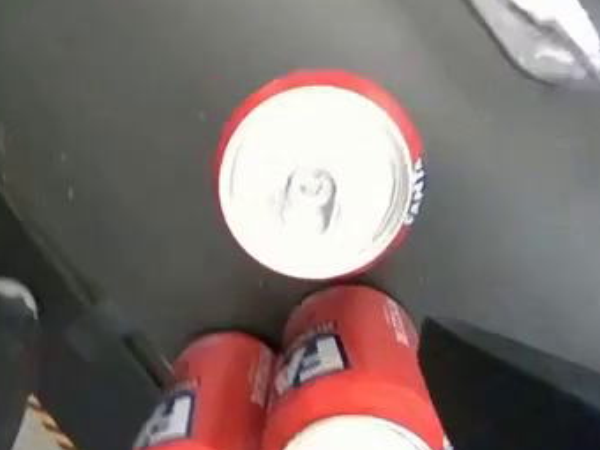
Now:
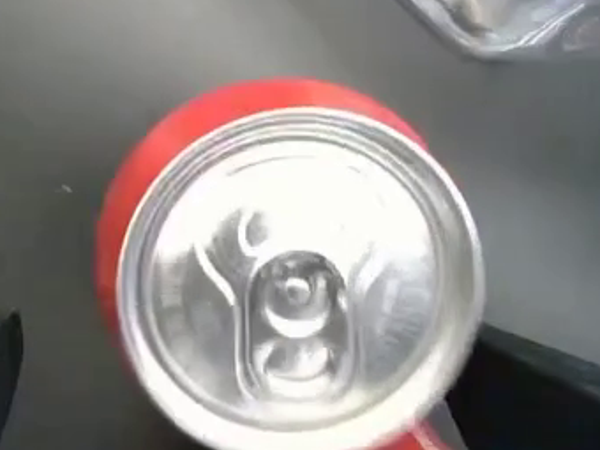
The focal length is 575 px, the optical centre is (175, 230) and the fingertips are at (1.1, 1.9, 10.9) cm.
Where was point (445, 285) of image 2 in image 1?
[397, 198]
